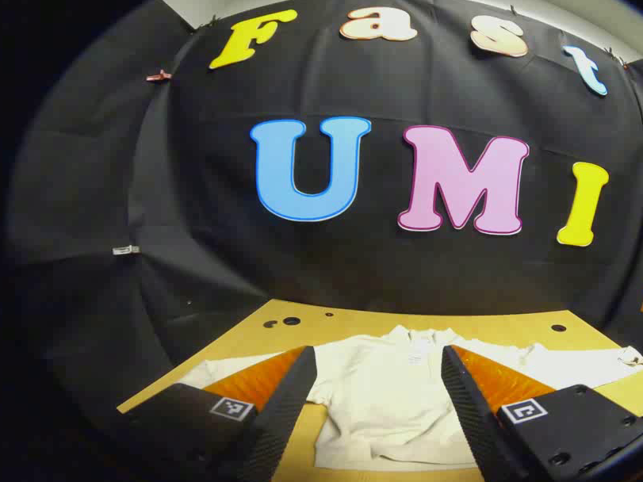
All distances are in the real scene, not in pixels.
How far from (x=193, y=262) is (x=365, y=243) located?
23.03 inches

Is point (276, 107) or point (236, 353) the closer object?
point (236, 353)

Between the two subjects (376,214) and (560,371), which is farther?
(376,214)

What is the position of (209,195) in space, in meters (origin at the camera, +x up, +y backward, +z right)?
(0.162, -0.763, -0.373)

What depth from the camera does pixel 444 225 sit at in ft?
1.962

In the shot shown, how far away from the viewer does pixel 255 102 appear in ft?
2.110

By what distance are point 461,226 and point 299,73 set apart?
0.681 m

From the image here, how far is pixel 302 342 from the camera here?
0.599 meters

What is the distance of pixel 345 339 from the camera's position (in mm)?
602

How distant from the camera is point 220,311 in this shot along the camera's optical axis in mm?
841

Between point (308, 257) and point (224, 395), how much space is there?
662 mm

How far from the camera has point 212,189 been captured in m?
0.754

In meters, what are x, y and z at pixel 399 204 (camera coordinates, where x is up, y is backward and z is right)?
(0.106, -0.618, 0.198)

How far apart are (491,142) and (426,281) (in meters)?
0.481

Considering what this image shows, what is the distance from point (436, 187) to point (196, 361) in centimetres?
76.1

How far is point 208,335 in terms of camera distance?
0.795m

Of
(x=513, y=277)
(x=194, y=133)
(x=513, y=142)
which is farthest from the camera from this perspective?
(x=194, y=133)

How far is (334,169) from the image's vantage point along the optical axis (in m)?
0.630

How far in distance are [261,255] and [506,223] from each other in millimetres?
730

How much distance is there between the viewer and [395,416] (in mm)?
325

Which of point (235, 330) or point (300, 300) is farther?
point (300, 300)

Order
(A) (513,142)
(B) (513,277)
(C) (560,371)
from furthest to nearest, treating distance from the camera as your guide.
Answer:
(B) (513,277) → (A) (513,142) → (C) (560,371)

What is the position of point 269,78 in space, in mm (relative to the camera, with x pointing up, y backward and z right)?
(548, -612, -194)
